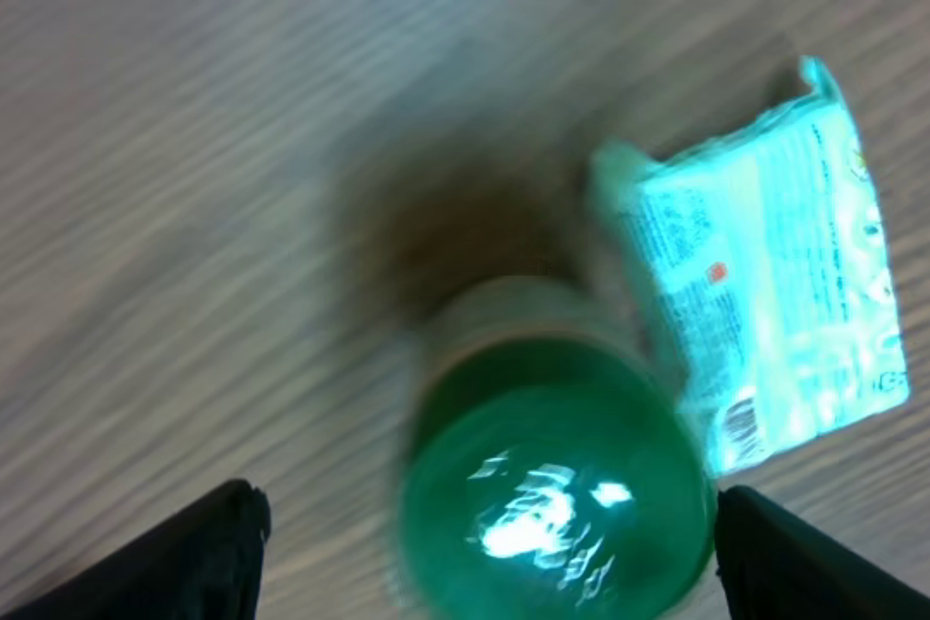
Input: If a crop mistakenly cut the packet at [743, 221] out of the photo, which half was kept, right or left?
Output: left
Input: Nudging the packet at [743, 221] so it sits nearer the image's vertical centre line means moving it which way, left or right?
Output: left
